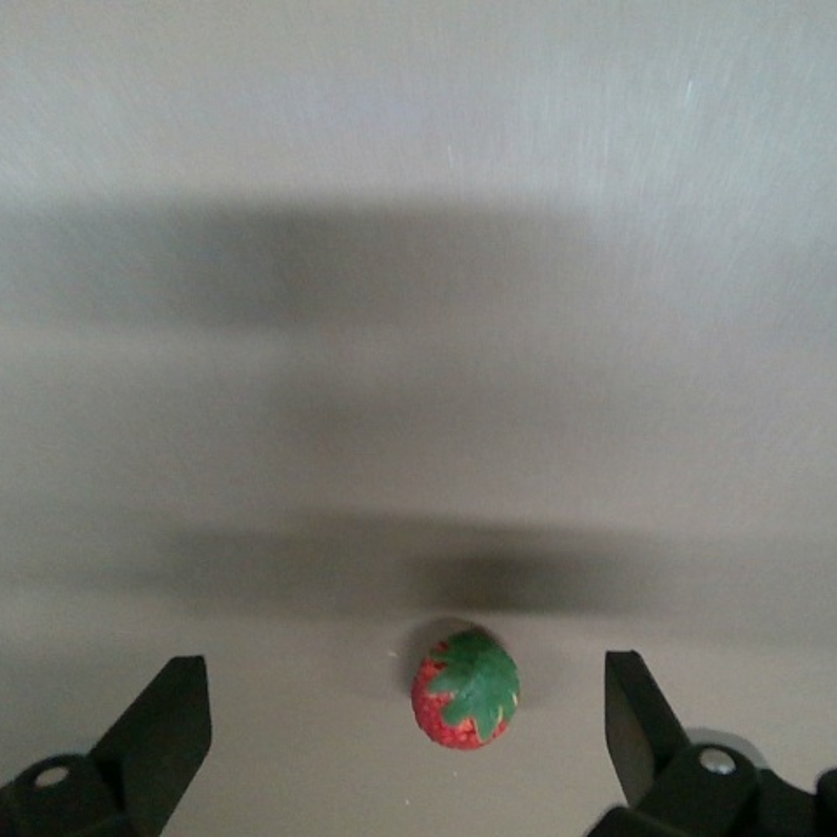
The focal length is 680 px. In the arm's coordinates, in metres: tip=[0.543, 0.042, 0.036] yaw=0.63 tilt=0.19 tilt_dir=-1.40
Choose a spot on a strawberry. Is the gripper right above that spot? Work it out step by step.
Strawberry: at (466, 684)
Where the gripper would land: (426, 582)
Error right in the picture ≈ 0.013 m
Error up in the picture ≈ -0.019 m
Picture right, in the arm's axes = (cos(yaw), sin(yaw)) = (cos(0.63), sin(0.63)) = (0.808, 0.589)
Picture up, in the arm's axes = (-sin(yaw), cos(yaw)) = (-0.589, 0.808)
Move = error right · picture right + error up · picture up = 0.013 · (0.808, 0.589) + (-0.019) · (-0.589, 0.808) = (0.022, -0.008) m
Target = tip + move = (0.543, 0.042) + (0.022, -0.008) = (0.565, 0.034) m
Length of the move = √(0.022² + (-0.008)²) = 0.023 m
Lined up (within 0.02 m)? 0.023 ≥ 0.02, so no
